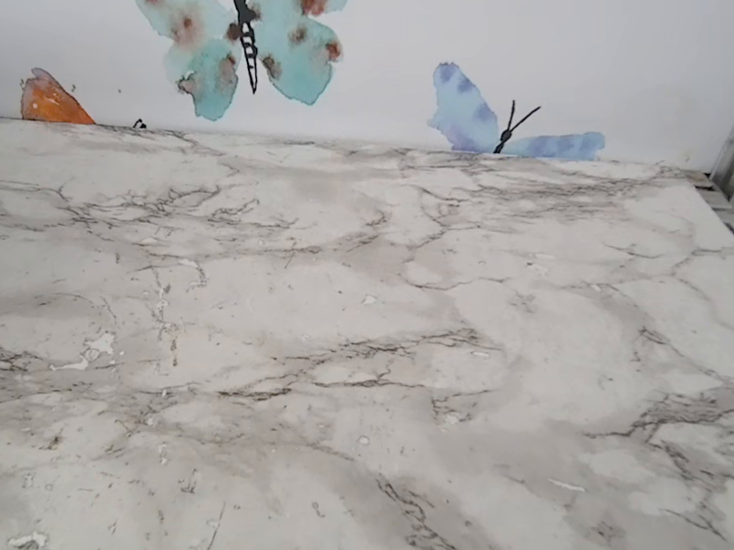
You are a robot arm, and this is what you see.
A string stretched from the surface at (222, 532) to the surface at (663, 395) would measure 196 mm.
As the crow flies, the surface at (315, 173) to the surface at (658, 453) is 243 mm.
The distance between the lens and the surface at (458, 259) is 344 mm.
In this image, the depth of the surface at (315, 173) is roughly 400 mm.
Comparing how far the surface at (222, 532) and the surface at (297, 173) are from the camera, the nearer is the surface at (222, 532).
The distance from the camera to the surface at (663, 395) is 281 mm.
